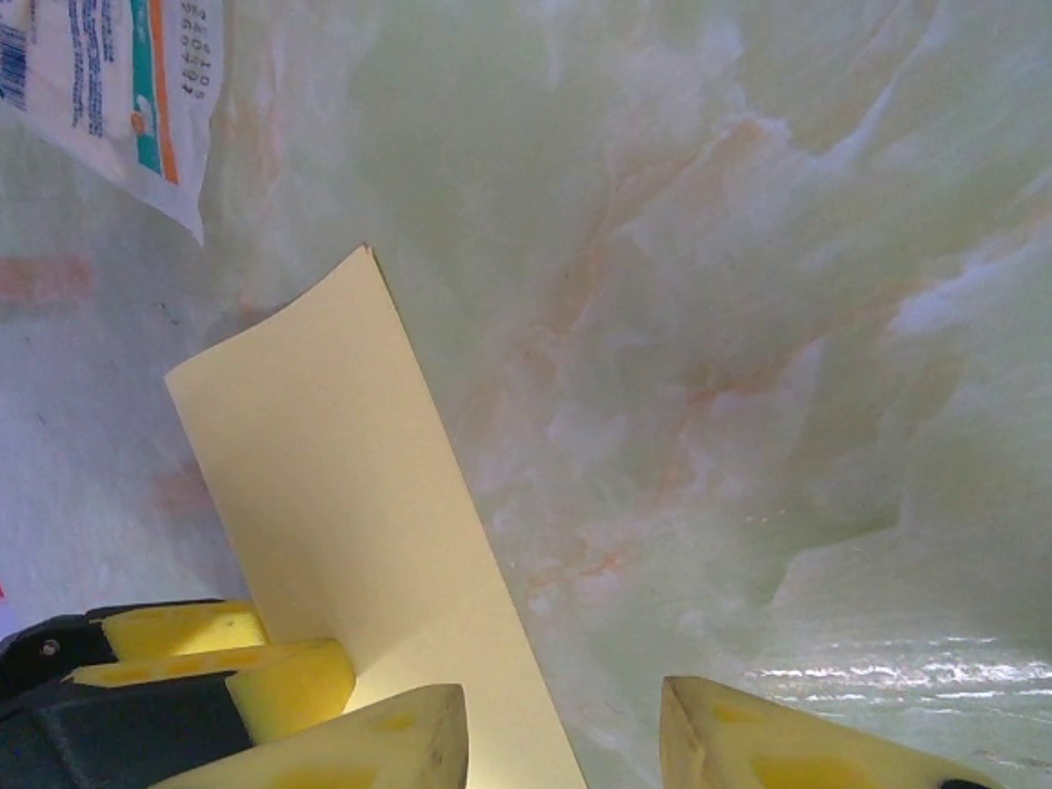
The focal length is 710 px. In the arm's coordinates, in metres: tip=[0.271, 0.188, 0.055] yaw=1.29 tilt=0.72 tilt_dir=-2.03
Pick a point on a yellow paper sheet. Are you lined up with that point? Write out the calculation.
Yellow paper sheet: at (309, 413)
Going straight down, the gripper lands at: (723, 583)
Error right in the picture: about -0.123 m
Error up in the picture: about 0.011 m
Picture right, in the arm's axes = (cos(yaw), sin(yaw)) = (cos(1.29), sin(1.29)) = (0.277, 0.961)
Picture up, in the arm's axes = (-sin(yaw), cos(yaw)) = (-0.961, 0.277)
Move = error right * picture right + error up * picture up = -0.123 * (0.277, 0.961) + 0.011 * (-0.961, 0.277) = (-0.045, -0.115) m
Target = tip + move = (0.271, 0.188) + (-0.045, -0.115) = (0.226, 0.073) m
Length of the move = sqrt((-0.045)^2 + (-0.115)^2) = 0.123 m
Lined up (within 0.02 m)? 0.123 >= 0.02, so no
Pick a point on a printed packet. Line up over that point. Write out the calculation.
Printed packet: at (115, 80)
Going straight down, the gripper lands at: (723, 583)
Error right in the picture: about -0.188 m
Error up in the picture: about 0.102 m
Picture right, in the arm's axes = (cos(yaw), sin(yaw)) = (cos(1.29), sin(1.29)) = (0.277, 0.961)
Picture up, in the arm's axes = (-sin(yaw), cos(yaw)) = (-0.961, 0.277)
Move = error right * picture right + error up * picture up = -0.188 * (0.277, 0.961) + 0.102 * (-0.961, 0.277) = (-0.150, -0.152) m
Target = tip + move = (0.271, 0.188) + (-0.150, -0.152) = (0.121, 0.036) m
Length of the move = sqrt((-0.150)^2 + (-0.152)^2) = 0.214 m
Lined up before moving (within 0.02 m)? 0.214 >= 0.02, so no
